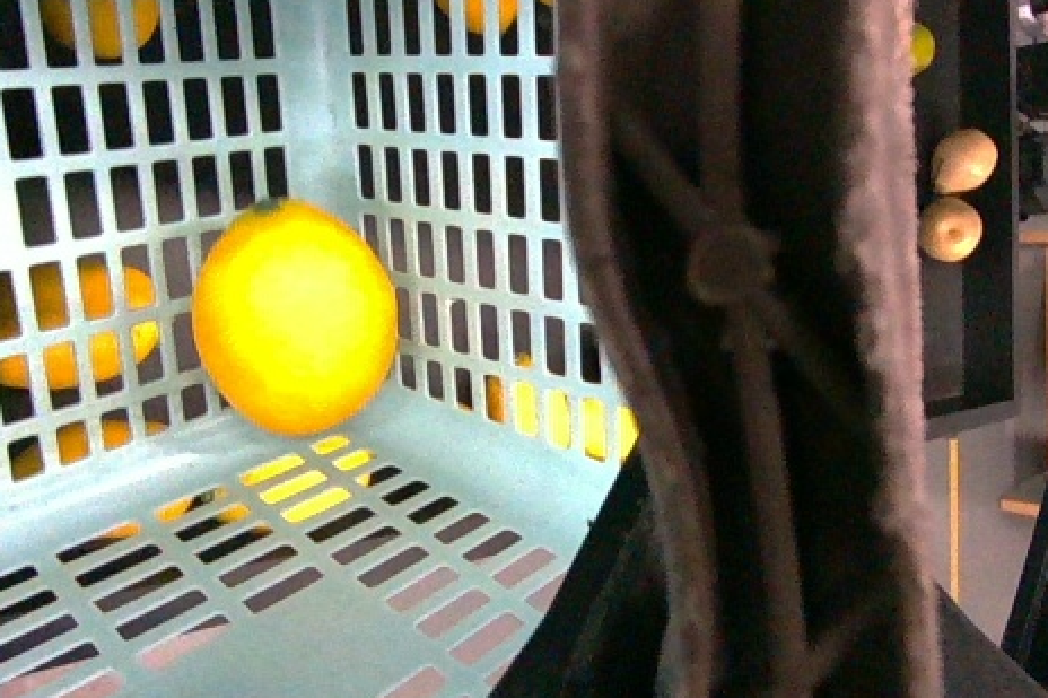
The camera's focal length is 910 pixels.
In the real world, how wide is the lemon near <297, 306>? Approximately 78 millimeters.
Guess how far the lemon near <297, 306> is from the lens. Approximately 309 millimeters.
